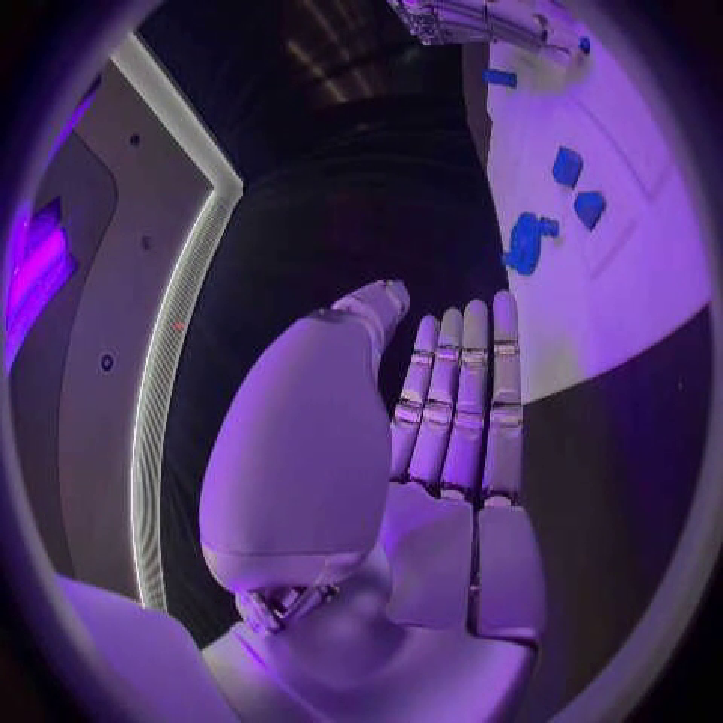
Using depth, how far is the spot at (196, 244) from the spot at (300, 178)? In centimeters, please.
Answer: 80.4cm
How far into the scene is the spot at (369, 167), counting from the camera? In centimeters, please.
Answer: 93.1cm
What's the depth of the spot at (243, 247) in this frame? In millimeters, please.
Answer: 1074mm
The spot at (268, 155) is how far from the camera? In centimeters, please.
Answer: 113.1cm
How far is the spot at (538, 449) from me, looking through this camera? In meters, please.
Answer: 0.163m
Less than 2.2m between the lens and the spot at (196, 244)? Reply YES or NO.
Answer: YES
